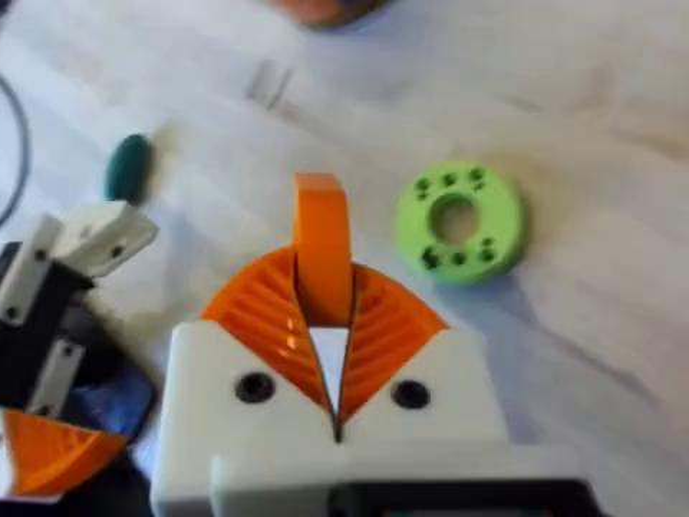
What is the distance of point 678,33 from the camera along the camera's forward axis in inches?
13.38

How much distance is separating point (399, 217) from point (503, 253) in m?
0.08

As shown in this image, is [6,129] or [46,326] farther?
[6,129]

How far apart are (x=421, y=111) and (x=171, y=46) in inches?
13.06

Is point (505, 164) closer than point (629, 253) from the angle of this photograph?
No

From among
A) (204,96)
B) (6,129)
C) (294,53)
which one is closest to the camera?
(294,53)

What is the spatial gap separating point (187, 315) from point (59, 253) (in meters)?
0.18

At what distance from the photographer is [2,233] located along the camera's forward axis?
69.8cm

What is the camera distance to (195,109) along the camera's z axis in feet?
1.79

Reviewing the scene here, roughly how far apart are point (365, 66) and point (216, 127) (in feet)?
0.55

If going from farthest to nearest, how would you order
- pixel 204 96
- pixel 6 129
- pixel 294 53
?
1. pixel 6 129
2. pixel 204 96
3. pixel 294 53

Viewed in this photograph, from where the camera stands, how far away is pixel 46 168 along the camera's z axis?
0.67 metres

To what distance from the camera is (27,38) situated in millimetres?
752

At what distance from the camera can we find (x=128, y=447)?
50.3 centimetres

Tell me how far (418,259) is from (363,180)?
0.09 meters

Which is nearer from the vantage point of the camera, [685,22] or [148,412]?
[685,22]

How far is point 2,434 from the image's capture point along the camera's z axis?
0.31 metres

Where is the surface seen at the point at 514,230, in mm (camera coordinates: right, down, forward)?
(108, -18, 338)

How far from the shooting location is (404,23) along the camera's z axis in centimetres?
44.2

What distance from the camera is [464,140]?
390 millimetres

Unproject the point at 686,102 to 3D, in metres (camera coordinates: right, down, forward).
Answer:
(0.210, -0.096, 0.327)

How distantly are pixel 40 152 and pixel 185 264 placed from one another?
0.33 meters

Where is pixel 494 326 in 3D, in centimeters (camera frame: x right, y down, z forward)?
(9.9, 4.5, 35.0)
